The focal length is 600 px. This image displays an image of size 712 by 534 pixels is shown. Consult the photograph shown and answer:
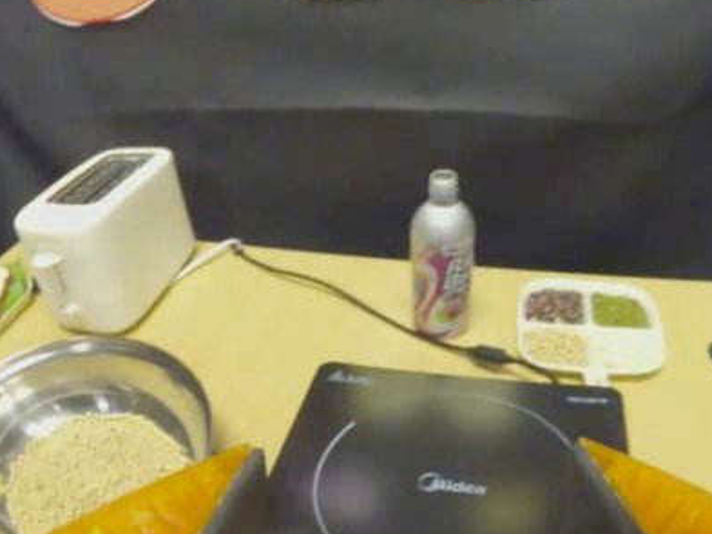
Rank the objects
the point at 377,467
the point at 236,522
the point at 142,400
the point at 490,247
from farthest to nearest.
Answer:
the point at 490,247 → the point at 142,400 → the point at 377,467 → the point at 236,522

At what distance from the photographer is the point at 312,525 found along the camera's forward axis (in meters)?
0.383

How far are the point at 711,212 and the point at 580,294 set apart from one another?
0.849 feet

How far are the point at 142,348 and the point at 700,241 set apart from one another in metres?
0.730

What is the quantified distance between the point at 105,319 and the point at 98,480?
0.931 feet

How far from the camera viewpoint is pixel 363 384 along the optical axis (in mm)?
514

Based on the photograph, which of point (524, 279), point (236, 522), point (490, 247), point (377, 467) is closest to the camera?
point (236, 522)

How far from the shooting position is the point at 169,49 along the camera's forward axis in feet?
2.566

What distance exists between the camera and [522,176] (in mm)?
760

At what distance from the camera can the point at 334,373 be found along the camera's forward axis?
53.1 centimetres

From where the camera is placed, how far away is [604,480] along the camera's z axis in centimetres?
11.8

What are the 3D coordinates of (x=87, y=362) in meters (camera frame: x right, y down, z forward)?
(-0.259, 0.107, 0.516)

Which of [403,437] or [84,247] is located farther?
[84,247]

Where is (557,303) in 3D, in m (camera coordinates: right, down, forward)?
(0.232, 0.050, 0.652)

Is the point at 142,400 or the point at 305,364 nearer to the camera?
the point at 142,400

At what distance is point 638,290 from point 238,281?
522 millimetres

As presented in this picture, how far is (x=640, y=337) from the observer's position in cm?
57.6

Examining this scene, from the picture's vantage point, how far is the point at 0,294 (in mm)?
718

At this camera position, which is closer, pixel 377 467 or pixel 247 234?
pixel 377 467

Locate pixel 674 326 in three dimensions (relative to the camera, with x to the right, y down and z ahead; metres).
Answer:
(0.358, 0.082, 0.590)

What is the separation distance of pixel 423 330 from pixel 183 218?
401mm

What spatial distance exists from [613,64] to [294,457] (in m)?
0.624

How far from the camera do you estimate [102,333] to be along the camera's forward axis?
28.00 inches
